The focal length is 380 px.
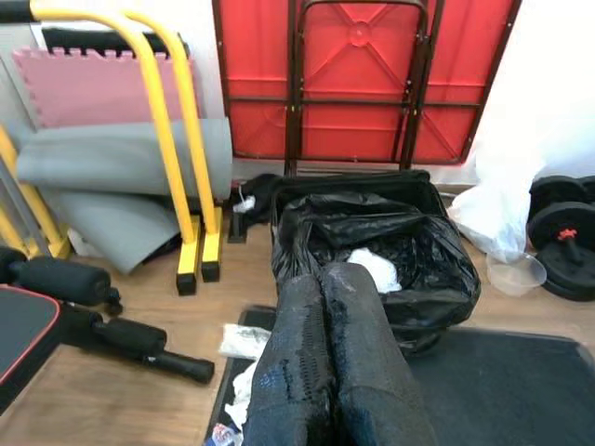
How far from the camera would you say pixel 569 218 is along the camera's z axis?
4.027 ft

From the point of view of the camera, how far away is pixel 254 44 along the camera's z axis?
1157 millimetres

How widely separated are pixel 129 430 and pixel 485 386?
33.71 inches

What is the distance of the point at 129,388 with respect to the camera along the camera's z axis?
0.926 meters

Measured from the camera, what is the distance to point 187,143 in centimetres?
111.9

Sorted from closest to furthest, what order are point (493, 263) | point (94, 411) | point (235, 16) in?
point (94, 411) < point (235, 16) < point (493, 263)

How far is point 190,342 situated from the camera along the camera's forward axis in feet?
3.389

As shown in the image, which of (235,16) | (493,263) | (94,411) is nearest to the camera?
(94,411)

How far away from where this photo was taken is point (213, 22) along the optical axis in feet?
3.656

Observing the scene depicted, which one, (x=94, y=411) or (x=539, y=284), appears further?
(x=539, y=284)

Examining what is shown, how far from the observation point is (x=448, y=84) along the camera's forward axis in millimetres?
1220

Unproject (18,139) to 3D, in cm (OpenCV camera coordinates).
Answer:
(-82.0, -23.3, 107.7)

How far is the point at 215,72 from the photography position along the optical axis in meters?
1.268

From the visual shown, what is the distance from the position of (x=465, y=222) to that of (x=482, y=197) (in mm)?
103

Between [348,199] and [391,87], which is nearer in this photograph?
[348,199]

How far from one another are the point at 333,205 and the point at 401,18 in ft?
1.909

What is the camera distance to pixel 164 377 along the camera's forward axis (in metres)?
0.950

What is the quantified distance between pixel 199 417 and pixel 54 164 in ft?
2.529

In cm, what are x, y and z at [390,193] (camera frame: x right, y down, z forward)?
(25.4, -8.0, 111.1)

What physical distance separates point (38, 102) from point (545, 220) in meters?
1.744

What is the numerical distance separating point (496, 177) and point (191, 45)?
1.110m

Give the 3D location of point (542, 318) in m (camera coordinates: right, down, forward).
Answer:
(0.704, 0.287, 1.113)
